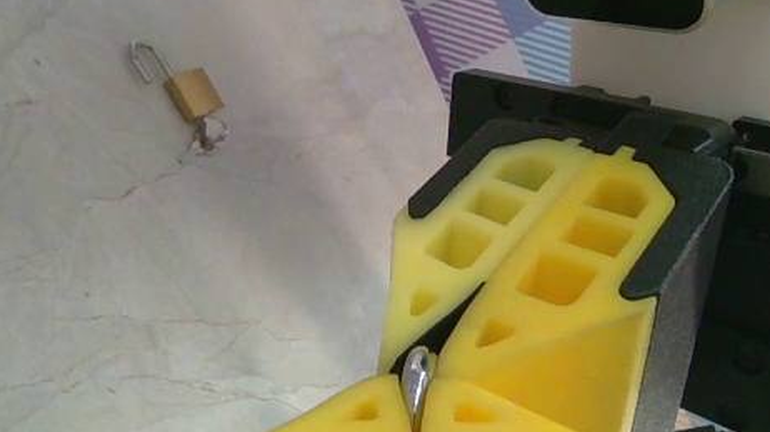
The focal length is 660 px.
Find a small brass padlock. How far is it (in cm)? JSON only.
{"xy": [194, 94], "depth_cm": 34.0}
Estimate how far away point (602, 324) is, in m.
0.095
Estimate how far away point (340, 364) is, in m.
0.364
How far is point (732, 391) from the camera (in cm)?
14.2
